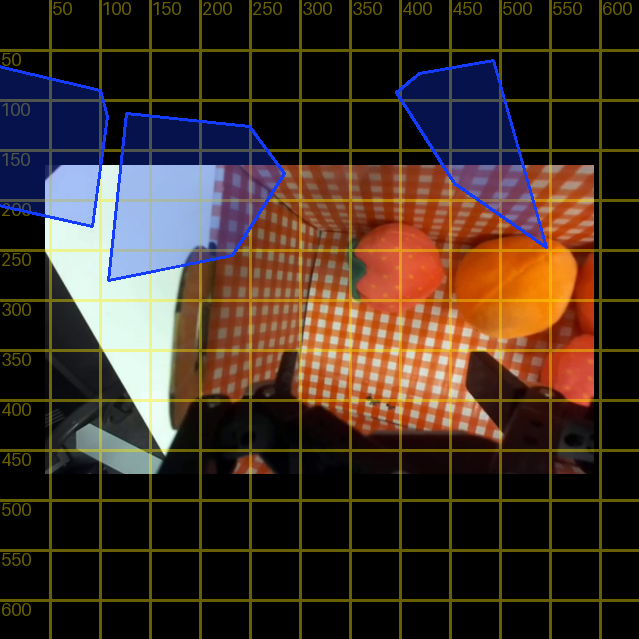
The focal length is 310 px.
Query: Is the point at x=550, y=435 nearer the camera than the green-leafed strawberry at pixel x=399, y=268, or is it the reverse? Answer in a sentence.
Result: It's the point at x=550, y=435.
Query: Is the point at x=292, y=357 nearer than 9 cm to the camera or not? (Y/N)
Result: N.
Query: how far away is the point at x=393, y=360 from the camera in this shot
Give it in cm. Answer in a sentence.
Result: It's about 25.0 cm away.
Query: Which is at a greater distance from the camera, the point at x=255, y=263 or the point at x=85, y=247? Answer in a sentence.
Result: The point at x=85, y=247 is further away.
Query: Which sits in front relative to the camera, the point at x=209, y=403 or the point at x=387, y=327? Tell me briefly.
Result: The point at x=209, y=403, it seems.
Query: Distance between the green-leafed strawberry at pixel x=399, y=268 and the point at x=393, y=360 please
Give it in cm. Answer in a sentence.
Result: I get 9.1 cm.
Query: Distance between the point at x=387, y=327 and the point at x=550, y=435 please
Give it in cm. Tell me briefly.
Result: Around 16.0 cm, point to point.
